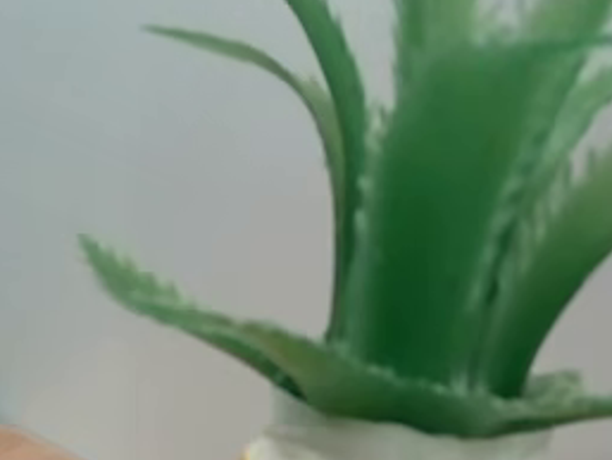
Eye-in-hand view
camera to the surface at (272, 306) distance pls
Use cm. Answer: 52.5 cm.
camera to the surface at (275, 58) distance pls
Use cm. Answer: 45.8 cm.
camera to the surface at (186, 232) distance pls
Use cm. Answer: 54.6 cm.
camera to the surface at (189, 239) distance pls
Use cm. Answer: 54.8 cm.
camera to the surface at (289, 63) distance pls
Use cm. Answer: 45.5 cm.
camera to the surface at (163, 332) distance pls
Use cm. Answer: 59.6 cm.
